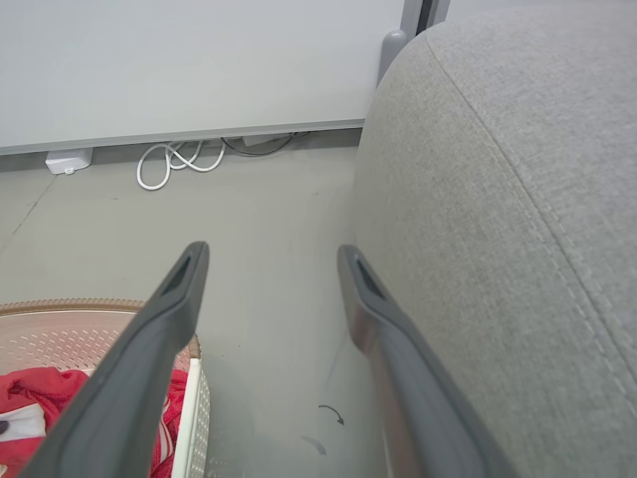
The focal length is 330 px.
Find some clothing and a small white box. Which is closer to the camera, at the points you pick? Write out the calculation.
Clothing: at (26, 392), depth ~ 29.9 cm
Small white box: at (68, 160), depth ~ 74.4 cm
Depths: 29.9 < 74.4
Answer: clothing
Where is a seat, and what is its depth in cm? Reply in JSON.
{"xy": [549, 200], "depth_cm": 14.0}
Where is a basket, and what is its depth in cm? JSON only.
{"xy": [52, 306], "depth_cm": 33.6}
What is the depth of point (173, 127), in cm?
67.7
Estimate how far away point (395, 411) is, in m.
0.063
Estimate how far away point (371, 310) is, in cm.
7.8
